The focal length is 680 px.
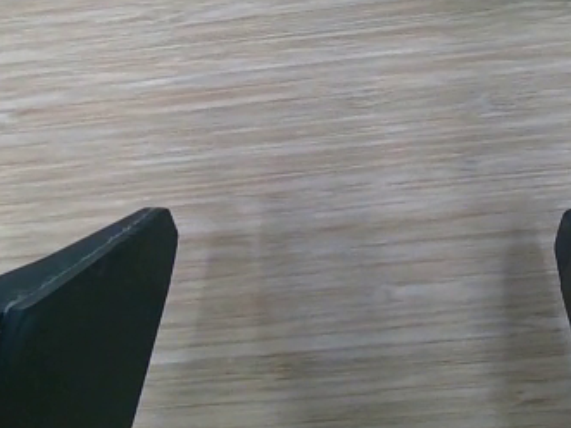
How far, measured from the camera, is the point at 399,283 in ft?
0.57

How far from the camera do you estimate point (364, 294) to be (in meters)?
0.17

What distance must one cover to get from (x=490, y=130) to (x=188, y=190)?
8.5 centimetres

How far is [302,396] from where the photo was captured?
17.2cm

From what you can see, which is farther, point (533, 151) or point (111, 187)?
point (111, 187)

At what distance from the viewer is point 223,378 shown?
0.581ft

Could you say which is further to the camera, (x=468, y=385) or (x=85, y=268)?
(x=468, y=385)

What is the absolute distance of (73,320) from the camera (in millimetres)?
110

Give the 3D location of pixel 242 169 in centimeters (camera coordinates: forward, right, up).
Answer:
(19.1, -1.2, 1.2)

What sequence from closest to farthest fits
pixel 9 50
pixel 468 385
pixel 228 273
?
pixel 468 385 < pixel 228 273 < pixel 9 50

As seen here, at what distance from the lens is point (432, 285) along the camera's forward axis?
0.17m

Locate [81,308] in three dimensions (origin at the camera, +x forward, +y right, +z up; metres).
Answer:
(0.113, -0.032, -0.015)

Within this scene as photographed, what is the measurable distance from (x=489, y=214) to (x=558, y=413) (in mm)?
51

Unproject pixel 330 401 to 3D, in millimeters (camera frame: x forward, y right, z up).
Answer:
(170, 11, -46)

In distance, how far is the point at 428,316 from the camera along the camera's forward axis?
0.17 m

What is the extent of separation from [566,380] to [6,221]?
15.6 centimetres

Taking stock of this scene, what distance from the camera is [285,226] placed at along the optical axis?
0.18 m

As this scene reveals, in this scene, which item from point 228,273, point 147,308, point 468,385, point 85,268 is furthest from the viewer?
point 228,273

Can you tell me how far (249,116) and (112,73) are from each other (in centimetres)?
4.6

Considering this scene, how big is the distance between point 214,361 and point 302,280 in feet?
0.10

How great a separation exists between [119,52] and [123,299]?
10.5cm

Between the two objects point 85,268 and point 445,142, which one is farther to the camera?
point 445,142

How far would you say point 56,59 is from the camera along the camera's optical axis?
0.699ft
